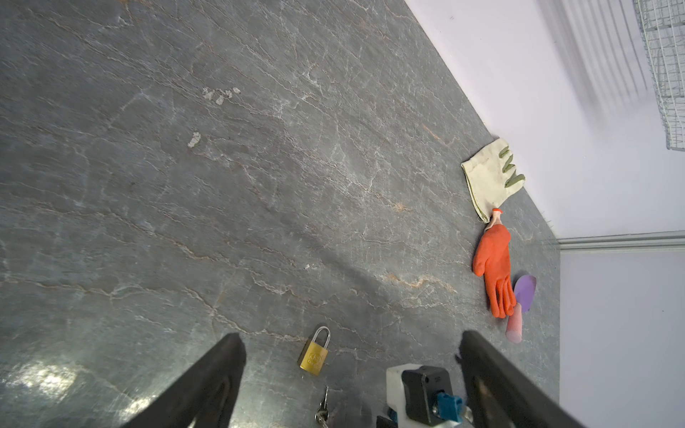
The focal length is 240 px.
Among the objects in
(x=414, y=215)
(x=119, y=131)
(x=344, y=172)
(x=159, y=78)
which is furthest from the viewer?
(x=414, y=215)

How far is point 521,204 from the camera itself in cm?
65.6

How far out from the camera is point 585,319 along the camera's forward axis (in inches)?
26.66

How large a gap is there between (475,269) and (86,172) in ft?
1.736

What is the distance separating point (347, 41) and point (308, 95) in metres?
0.125

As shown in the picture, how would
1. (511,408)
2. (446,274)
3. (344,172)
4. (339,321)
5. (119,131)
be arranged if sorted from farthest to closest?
(446,274)
(344,172)
(339,321)
(119,131)
(511,408)

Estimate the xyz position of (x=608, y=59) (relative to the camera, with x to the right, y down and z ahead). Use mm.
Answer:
(494, -269, 454)

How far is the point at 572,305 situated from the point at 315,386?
33.21 inches

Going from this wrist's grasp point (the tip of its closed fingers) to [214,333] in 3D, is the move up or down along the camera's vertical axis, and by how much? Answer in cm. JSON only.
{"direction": "down", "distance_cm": 4.9}

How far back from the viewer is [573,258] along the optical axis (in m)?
0.782

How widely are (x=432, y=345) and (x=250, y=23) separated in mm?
469

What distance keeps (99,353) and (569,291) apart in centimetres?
103.6

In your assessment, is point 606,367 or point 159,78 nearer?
point 159,78

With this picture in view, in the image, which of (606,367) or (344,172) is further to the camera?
(606,367)

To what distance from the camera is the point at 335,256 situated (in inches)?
11.52

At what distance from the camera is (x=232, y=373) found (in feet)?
0.287

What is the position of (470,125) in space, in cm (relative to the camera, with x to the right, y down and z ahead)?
(28.4, -18.2, 55.1)

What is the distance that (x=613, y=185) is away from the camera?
62.4 cm

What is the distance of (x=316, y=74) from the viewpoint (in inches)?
12.53

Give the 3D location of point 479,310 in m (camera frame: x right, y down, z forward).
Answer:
(0.250, 0.176, 0.455)

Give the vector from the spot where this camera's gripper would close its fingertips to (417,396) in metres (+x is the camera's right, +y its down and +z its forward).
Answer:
(0.055, 0.083, 0.090)

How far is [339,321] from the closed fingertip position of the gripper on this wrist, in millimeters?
201

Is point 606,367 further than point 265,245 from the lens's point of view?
Yes

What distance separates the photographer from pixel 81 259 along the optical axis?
172 mm

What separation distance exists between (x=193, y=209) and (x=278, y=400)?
0.616 feet

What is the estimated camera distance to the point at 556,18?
0.440m

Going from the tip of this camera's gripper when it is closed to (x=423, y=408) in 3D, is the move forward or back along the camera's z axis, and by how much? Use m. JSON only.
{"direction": "forward", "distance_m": 0.087}
